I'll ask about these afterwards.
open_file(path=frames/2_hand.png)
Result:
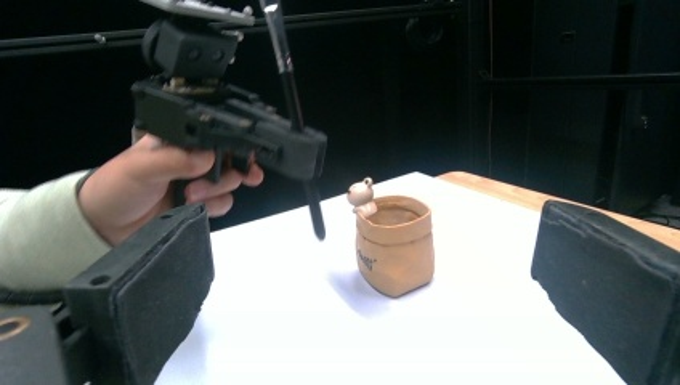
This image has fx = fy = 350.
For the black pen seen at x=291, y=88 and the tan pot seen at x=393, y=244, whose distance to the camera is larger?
tan pot

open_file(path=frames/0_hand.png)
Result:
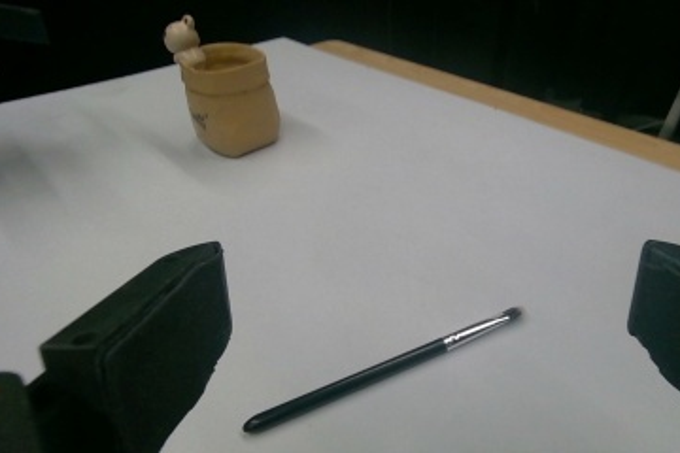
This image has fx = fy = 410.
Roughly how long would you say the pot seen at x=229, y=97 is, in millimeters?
104

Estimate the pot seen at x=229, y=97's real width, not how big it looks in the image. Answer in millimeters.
72

